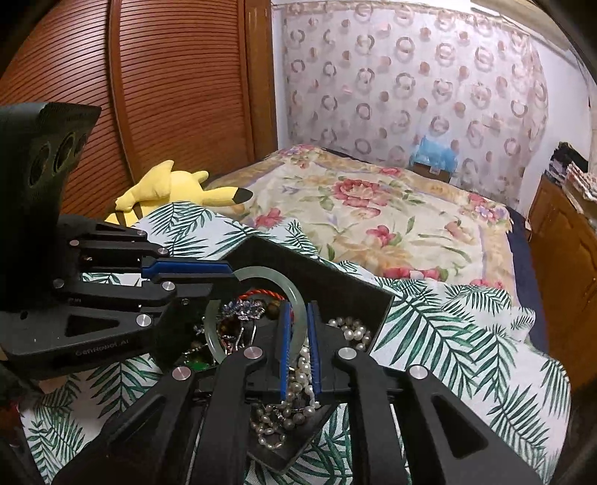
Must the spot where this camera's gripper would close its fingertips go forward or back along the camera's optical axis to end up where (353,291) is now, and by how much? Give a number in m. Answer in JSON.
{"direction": "forward", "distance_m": 0.028}

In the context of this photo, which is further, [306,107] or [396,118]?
[306,107]

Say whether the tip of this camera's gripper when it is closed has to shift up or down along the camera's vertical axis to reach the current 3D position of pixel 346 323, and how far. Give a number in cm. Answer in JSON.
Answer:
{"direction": "down", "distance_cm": 2.0}

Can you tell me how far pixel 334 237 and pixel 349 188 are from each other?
402 millimetres

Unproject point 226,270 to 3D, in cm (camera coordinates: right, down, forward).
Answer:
(-4.6, 1.2, 14.5)

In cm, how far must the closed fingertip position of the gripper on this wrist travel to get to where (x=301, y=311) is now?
0.3

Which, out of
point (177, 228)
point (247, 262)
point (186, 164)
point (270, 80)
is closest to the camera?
point (247, 262)

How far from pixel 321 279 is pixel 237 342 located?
3.01 inches

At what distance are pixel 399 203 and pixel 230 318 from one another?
3.019ft

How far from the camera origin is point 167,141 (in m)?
0.790

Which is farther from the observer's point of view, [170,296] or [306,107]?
[306,107]

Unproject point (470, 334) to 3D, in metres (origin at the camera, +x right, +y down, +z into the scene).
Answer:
(0.164, 0.078, 0.160)

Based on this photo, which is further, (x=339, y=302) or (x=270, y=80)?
(x=270, y=80)

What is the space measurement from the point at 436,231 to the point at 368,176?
1.625 ft

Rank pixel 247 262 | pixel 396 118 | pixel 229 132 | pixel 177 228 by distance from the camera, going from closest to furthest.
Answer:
pixel 247 262, pixel 177 228, pixel 229 132, pixel 396 118

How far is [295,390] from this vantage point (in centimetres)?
13.3

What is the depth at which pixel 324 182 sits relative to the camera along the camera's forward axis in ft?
3.482

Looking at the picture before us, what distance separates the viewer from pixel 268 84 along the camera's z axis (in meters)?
1.716

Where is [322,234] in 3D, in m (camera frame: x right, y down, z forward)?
(0.081, -0.054, 0.717)

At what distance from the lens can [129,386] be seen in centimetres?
13.8

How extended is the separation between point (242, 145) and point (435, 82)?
1520mm

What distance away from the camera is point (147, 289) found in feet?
0.311

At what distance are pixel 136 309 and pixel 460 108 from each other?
2.031m

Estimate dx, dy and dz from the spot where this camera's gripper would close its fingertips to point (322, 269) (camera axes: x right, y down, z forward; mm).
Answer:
(17, -23, 36)

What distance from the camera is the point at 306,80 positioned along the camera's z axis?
5.449ft

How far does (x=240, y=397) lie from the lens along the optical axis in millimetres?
58

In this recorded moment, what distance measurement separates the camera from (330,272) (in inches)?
6.37
